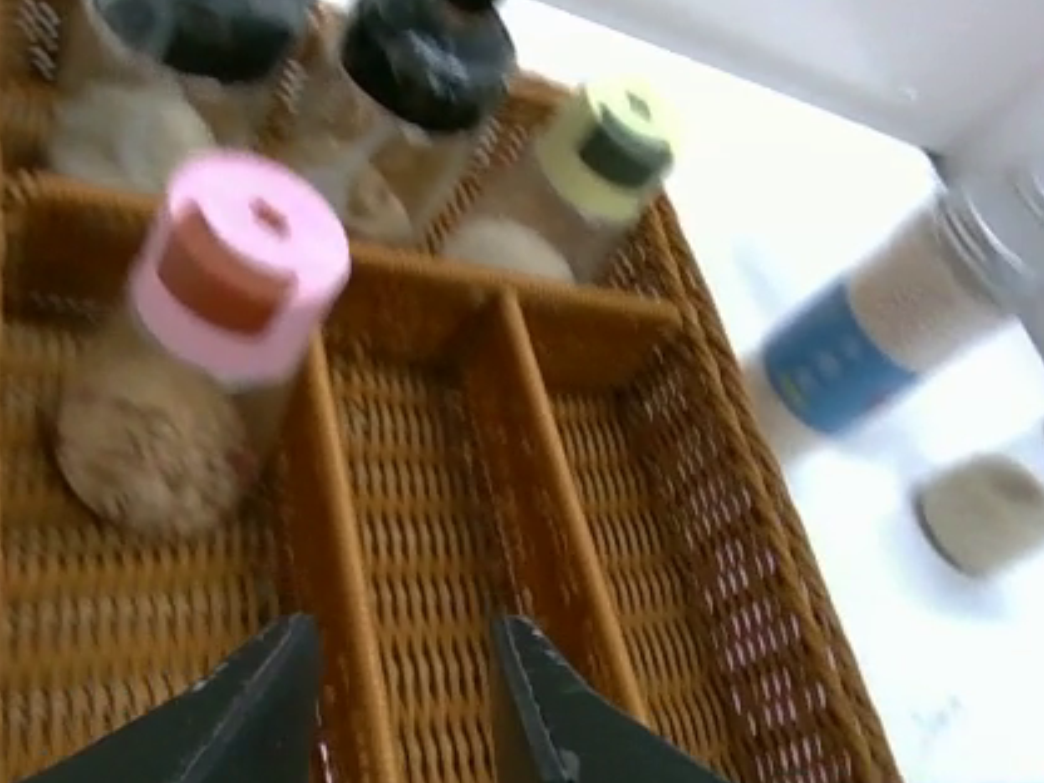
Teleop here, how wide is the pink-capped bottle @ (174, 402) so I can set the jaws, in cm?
Something like 4.8cm.

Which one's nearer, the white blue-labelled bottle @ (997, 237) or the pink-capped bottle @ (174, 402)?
the pink-capped bottle

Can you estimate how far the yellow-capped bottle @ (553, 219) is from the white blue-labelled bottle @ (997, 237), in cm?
Estimated: 16.9cm.

